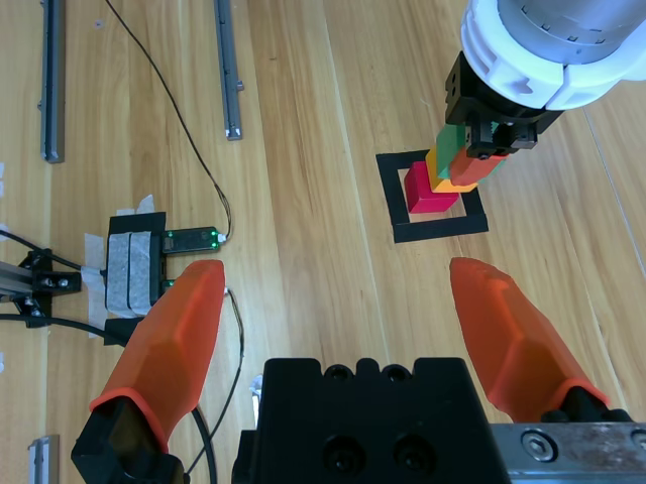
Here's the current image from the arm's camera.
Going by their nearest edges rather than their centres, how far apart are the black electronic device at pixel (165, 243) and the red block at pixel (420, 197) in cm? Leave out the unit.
18.9

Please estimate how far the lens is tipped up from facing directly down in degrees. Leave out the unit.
16

